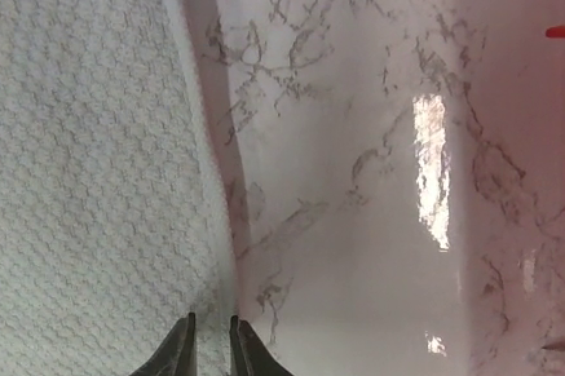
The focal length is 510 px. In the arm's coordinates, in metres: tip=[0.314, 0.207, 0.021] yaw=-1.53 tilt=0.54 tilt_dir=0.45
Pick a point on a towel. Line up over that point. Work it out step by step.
Towel: at (18, 226)
Going straight down, the gripper lands at: (217, 319)
Gap right in the image ≈ -0.062 m
Gap up in the image ≈ 0.027 m
Image right, in the arm's axes = (cos(yaw), sin(yaw)) = (cos(-1.53), sin(-1.53)) = (0.041, -0.999)
Image up, in the arm's axes = (-sin(yaw), cos(yaw)) = (0.999, 0.041)
Move = gap right * image right + gap up * image up = -0.062 * (0.041, -0.999) + 0.027 * (0.999, 0.041) = (0.024, 0.063) m
Target = tip + move = (0.314, 0.207) + (0.024, 0.063) = (0.338, 0.270) m
Length of the move = sqrt(0.024^2 + 0.063^2) = 0.067 m
Lined up to begin with (within 0.02 m)? 0.067 >= 0.02, so no
